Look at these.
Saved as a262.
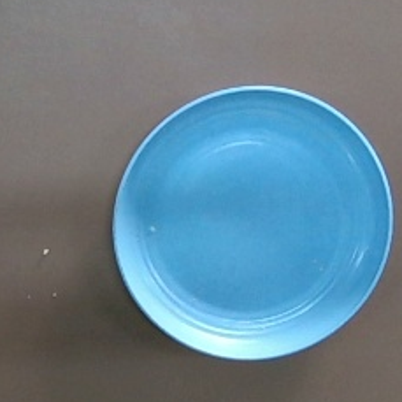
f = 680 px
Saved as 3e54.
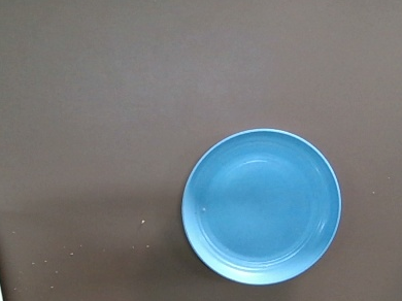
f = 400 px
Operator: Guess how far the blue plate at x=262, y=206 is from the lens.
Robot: Depth: 51.5 centimeters.
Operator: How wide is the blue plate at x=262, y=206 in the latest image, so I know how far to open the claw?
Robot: About 19.9 centimeters.
